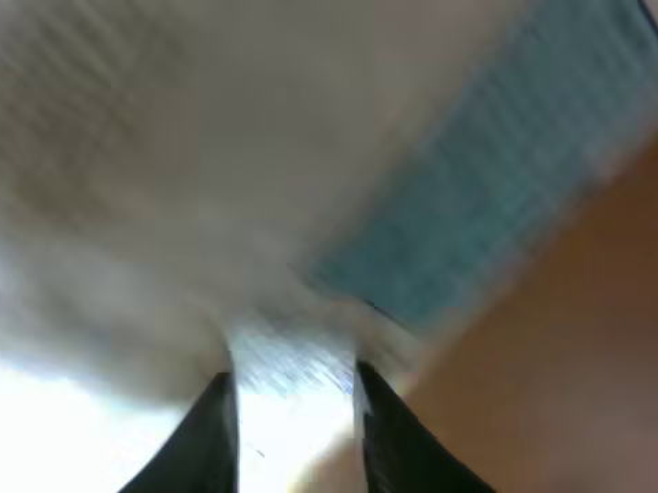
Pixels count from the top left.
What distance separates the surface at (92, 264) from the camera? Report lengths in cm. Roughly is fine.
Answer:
Close to 10 cm.
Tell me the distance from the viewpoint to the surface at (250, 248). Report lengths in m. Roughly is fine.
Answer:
Somewhere near 0.11 m.
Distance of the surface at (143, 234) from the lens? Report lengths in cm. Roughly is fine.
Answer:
Estimated at 11 cm.
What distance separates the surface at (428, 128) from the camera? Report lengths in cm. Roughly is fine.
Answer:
Roughly 11 cm from the viewpoint.
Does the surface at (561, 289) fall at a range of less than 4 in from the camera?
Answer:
no
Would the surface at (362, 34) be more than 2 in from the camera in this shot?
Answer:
yes
